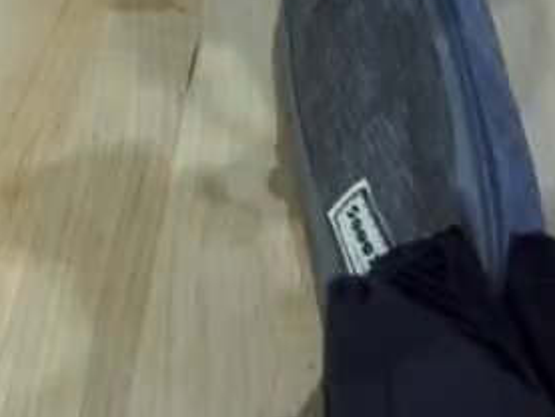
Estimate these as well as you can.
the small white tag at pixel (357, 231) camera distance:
20.8 centimeters
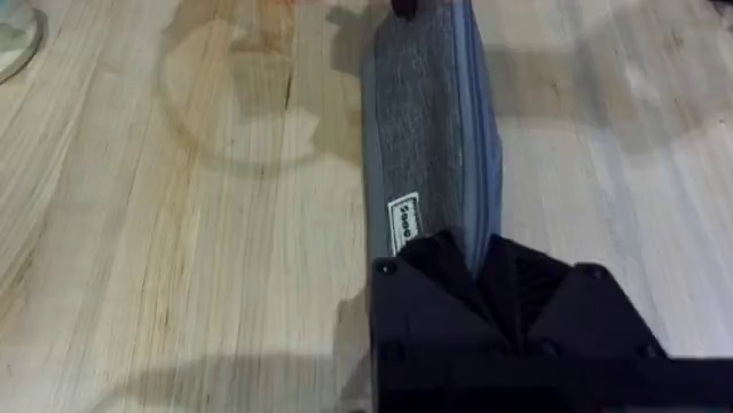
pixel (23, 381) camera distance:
21.7 centimeters
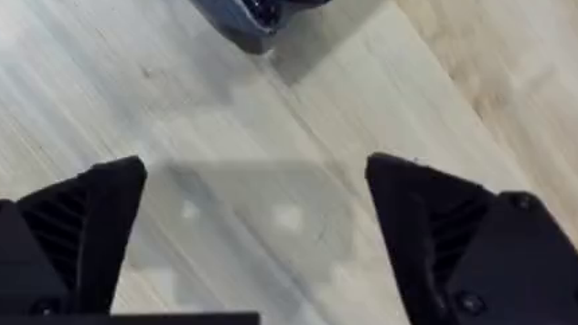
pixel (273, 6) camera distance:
37.8 centimeters
